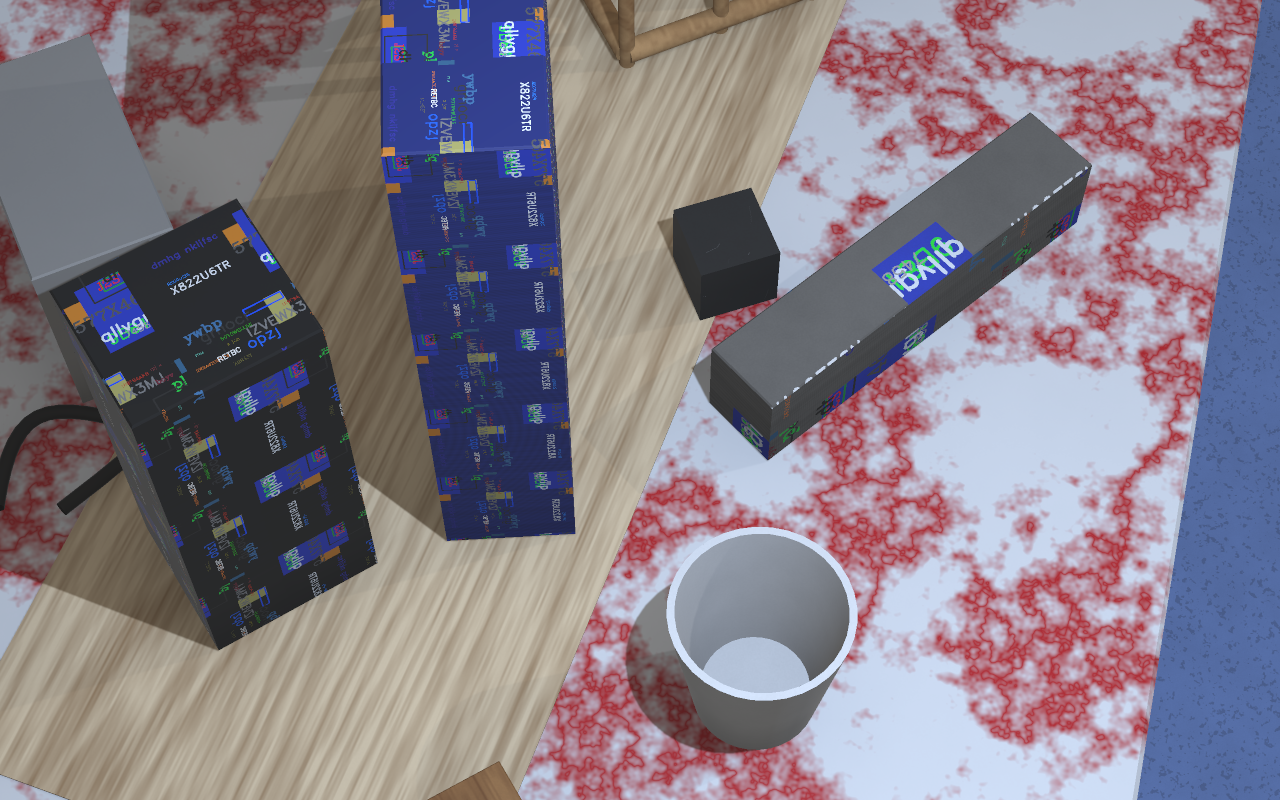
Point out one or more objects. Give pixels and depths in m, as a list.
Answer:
- box (897, 285): 0.999 m

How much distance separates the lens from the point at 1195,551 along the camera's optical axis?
1663 mm

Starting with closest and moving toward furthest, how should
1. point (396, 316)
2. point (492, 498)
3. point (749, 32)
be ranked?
point (492, 498) < point (396, 316) < point (749, 32)

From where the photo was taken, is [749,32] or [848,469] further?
[749,32]

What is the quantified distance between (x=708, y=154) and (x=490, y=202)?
0.326m

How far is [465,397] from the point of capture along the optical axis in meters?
0.888

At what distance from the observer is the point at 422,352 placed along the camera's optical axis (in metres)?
0.858

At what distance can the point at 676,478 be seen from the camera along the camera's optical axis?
1006 millimetres

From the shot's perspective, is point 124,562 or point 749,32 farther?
point 749,32

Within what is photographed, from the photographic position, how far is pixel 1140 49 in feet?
3.676

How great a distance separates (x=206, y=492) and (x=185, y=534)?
24 millimetres

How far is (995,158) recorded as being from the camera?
1.032m

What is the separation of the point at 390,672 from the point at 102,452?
0.545 ft

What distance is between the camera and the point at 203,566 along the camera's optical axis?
0.905m

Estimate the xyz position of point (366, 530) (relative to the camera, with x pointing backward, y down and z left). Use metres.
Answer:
(-0.957, 0.053, 0.111)

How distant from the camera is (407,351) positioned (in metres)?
1.038

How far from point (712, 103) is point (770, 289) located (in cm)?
11.2

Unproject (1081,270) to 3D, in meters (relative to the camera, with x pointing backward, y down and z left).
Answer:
(-1.058, -0.058, -0.199)
